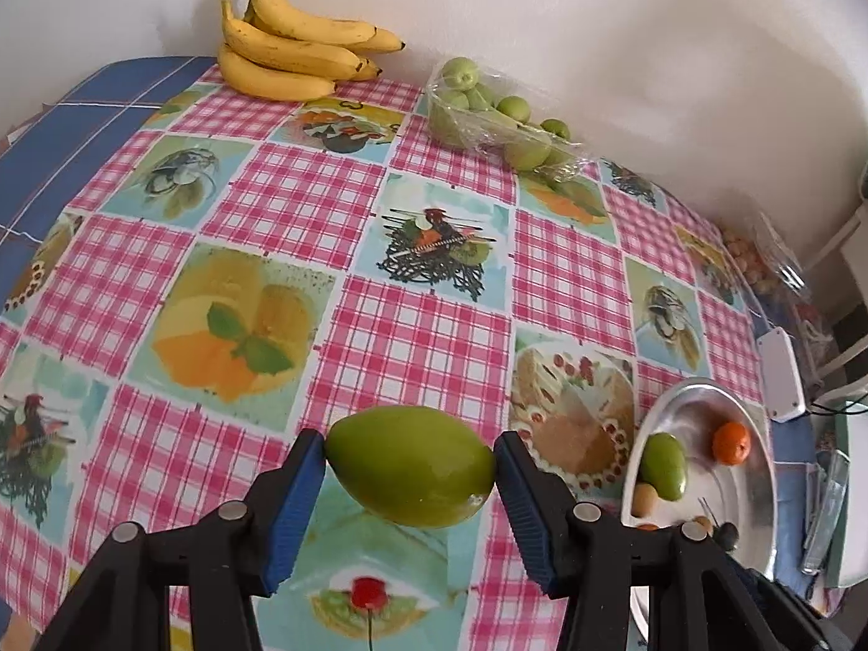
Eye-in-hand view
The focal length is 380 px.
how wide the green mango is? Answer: about 5.0 cm
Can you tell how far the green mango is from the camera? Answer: about 10.0 cm
